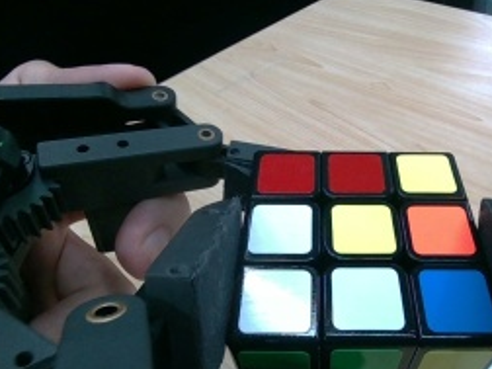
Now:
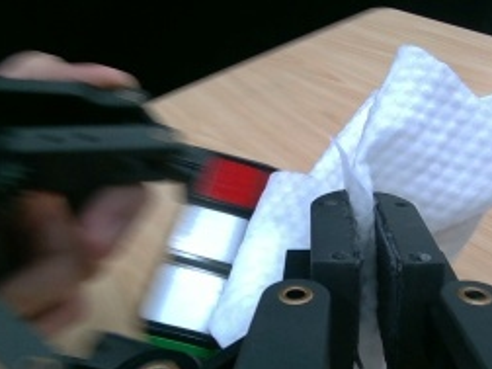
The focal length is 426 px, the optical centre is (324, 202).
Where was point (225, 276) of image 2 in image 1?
hidden
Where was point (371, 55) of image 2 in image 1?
[347, 37]
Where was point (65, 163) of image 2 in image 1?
[94, 188]
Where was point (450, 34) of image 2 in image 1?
[422, 10]
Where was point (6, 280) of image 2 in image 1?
[31, 323]
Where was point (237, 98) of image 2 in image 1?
[214, 92]
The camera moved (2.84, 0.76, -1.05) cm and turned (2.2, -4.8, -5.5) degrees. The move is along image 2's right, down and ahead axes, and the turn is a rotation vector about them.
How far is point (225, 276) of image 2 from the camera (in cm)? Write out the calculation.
In image 1: hidden, so can't triangulate
Depth ≈ 13.0 cm
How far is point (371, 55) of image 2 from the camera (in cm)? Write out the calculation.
In image 1: (347, 37)
Lens distortion: small
With the camera's turn undone = (347, 37) rotated by (-2.2, 4.8, 5.5) degrees = (397, 59)
Parallax in x = 397 - 371 = 26 px
Pixels from centre = 397 - 324 = 73 px
Depth = (focal length · move right - pixels from centre · move ahead) / parallax = (426 · 2.84 - 73 · (-1.05)) / 26 = (1209.84 - (-76.65)) / 26 = 1286.49 / 26 = 49.5 cm
